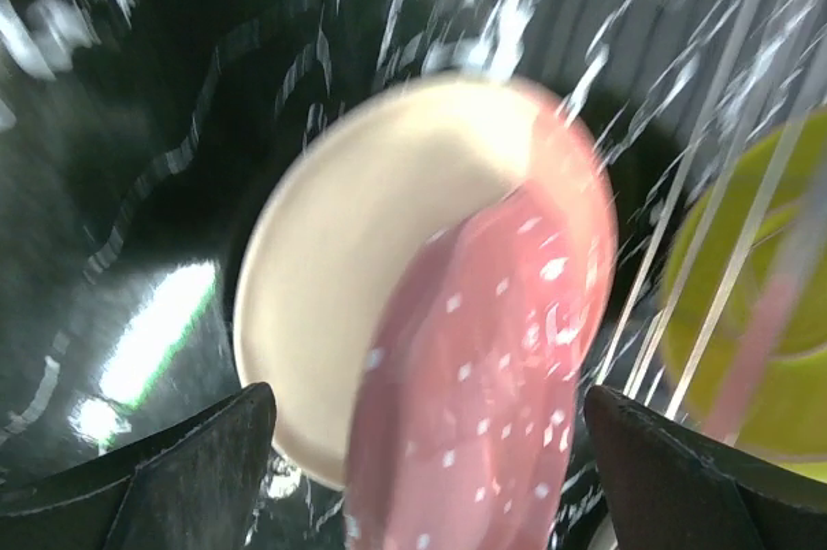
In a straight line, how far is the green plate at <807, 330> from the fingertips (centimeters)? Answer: Something like 18.7 cm.
